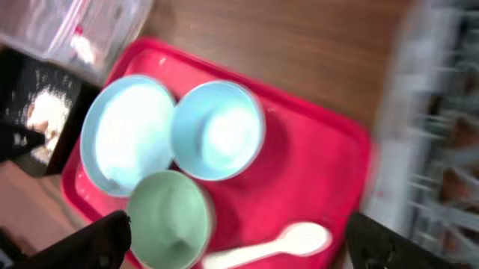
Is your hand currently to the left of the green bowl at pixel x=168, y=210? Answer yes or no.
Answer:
no
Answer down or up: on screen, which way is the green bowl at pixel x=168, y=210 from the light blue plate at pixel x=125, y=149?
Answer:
down
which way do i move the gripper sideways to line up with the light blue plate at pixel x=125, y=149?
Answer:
left
